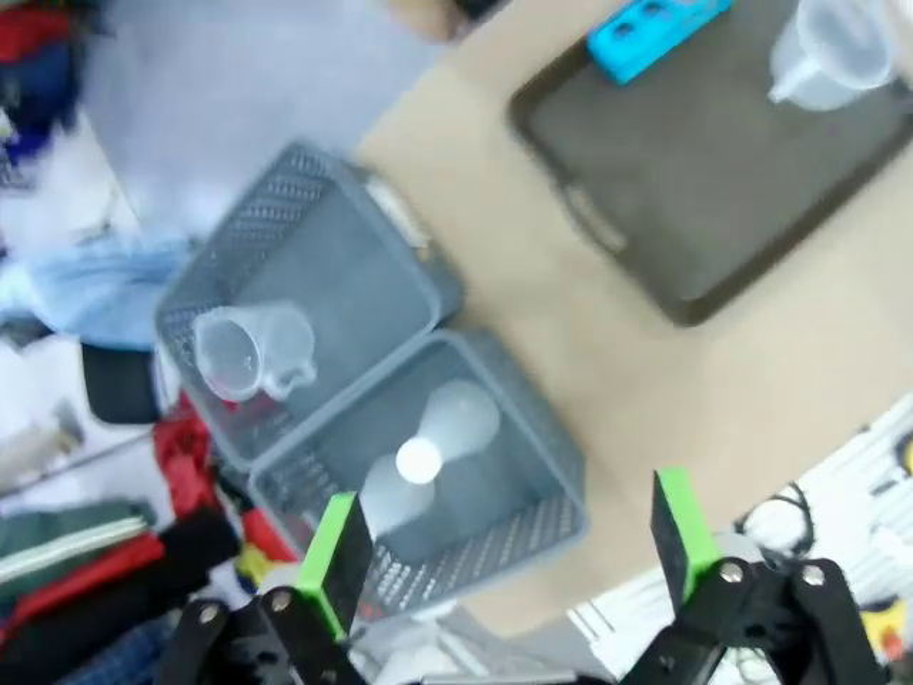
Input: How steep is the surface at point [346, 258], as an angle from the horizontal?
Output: 1 degree.
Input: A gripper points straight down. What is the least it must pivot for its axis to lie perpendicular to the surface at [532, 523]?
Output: 89 degrees.
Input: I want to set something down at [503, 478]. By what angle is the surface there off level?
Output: 1 degree.
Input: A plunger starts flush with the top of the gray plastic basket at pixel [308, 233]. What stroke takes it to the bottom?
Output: 4.7 inches.
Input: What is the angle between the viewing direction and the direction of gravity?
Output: 21 degrees.
